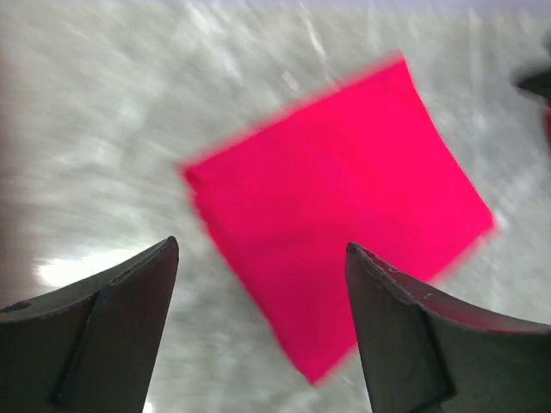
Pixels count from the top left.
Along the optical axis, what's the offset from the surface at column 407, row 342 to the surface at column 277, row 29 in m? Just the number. 0.272
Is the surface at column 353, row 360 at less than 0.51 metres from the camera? Yes.
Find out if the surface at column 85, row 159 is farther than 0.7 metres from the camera No.
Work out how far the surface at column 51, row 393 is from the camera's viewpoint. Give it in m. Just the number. 0.070
